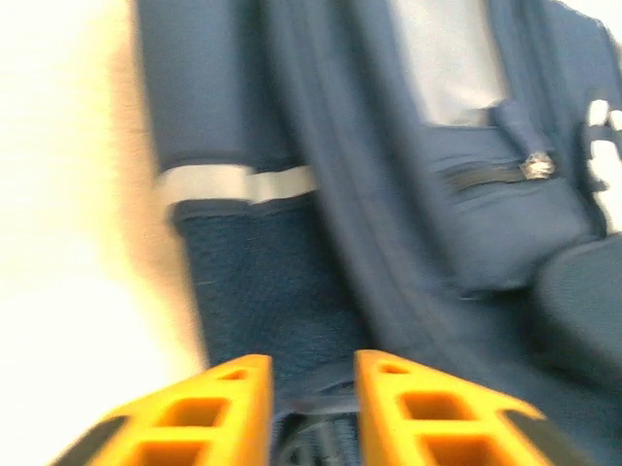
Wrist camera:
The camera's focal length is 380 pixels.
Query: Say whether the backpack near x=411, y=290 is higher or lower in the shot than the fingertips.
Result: higher
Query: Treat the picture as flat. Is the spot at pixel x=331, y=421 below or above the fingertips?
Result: below
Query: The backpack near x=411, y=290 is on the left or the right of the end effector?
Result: right
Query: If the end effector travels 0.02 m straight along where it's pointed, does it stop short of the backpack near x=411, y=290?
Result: yes
